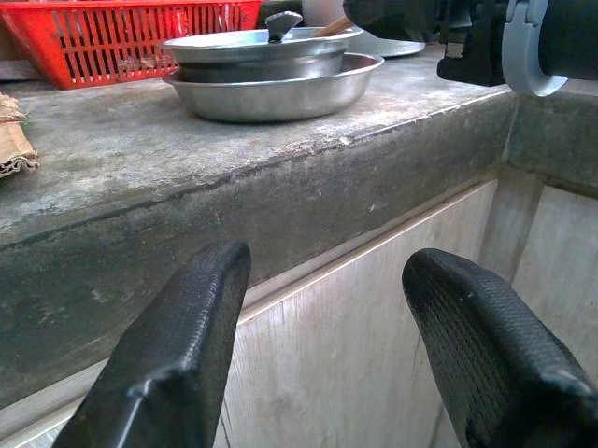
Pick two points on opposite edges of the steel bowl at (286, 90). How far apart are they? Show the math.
True size ≈ 13.2 cm
Opposite edges: (183, 102), (368, 81)
Size in pixels = √((368 − 183)² + (102 − 81)²) = 186 px
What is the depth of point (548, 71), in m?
0.14
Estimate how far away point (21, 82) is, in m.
0.47
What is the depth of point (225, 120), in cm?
26.2
